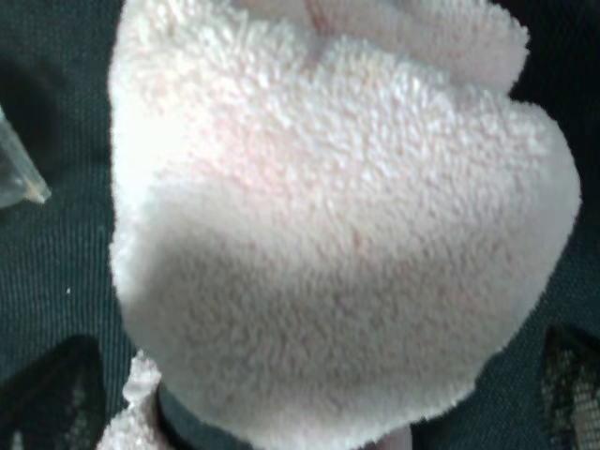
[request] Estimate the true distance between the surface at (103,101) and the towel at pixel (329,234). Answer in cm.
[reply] 10.0 cm
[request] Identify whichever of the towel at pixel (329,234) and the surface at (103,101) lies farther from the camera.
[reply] the surface at (103,101)
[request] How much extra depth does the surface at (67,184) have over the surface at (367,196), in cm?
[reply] 8.6 cm
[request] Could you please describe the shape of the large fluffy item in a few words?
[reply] Irregular, with rounded, folded edges
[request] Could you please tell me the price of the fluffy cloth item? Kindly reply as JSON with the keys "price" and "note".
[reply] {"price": null, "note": "The price can't be determined from the photo."}
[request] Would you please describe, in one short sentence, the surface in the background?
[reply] The background is a dark surface with a fine, fabric-like texture.
